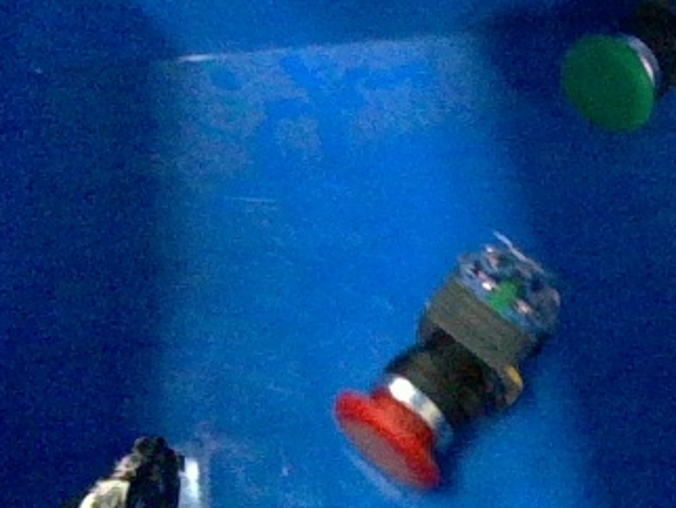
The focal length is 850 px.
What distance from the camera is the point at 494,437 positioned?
25.9 cm

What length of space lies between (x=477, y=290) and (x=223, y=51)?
5.88 inches

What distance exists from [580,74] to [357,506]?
16.1cm

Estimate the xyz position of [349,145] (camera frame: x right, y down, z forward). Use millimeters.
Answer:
(5, -39, 313)

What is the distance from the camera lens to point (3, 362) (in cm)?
27.8

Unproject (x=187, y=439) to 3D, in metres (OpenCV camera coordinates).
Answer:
(-0.045, 0.057, 0.266)

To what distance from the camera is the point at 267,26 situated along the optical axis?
32.2 centimetres

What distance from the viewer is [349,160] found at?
0.310 metres

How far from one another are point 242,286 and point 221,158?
0.051 m

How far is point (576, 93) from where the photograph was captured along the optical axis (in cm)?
29.0

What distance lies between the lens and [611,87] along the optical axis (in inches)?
11.07

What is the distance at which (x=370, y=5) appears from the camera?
12.43 inches

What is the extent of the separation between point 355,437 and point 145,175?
0.414 ft

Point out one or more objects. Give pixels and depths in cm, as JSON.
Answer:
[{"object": "green-capped button", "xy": [614, 82], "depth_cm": 28.0}, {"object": "red-capped button", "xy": [450, 366], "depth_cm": 23.6}]

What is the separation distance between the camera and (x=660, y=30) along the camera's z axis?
29.2 centimetres
